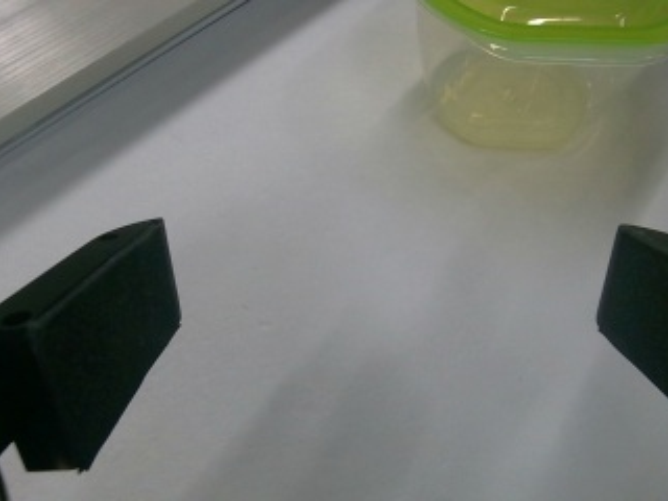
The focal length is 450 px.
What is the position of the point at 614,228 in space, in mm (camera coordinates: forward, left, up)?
(162, -104, 8)

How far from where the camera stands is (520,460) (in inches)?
4.87

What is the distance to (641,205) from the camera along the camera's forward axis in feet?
0.546

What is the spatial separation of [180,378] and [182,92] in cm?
13.7

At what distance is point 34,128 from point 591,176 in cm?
23.6

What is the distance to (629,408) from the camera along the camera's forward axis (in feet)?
0.423

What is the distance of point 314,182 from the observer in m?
0.182

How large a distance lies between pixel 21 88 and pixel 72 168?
4.4 centimetres

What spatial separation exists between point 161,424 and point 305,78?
6.31 inches

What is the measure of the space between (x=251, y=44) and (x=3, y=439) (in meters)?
0.214

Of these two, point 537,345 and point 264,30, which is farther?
point 264,30

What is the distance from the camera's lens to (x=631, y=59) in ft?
0.406

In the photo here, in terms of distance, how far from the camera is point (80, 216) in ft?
0.594

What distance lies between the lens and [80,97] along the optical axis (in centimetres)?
21.0

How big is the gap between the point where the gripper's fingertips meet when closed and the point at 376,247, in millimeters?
53

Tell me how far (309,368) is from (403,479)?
42 millimetres

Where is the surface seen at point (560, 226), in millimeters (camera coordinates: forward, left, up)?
(164, -84, 9)

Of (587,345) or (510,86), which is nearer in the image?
(587,345)

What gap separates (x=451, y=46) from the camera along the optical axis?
223 millimetres

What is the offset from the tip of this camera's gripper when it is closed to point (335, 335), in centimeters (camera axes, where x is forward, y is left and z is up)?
(3.7, 1.5, -2.5)

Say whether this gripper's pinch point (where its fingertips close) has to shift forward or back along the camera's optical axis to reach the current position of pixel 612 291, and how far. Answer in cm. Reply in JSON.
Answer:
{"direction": "back", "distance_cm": 2.5}

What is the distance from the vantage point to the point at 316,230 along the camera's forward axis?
170 millimetres

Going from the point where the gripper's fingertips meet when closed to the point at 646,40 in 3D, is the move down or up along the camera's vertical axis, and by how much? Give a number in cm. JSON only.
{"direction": "up", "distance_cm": 6.1}

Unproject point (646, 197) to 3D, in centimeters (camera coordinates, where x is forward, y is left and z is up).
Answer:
(16.9, -12.1, 2.1)

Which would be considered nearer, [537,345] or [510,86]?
[537,345]

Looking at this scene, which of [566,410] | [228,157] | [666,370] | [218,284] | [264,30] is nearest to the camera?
[666,370]

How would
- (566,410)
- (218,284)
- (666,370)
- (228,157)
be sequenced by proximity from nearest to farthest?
(666,370)
(566,410)
(218,284)
(228,157)
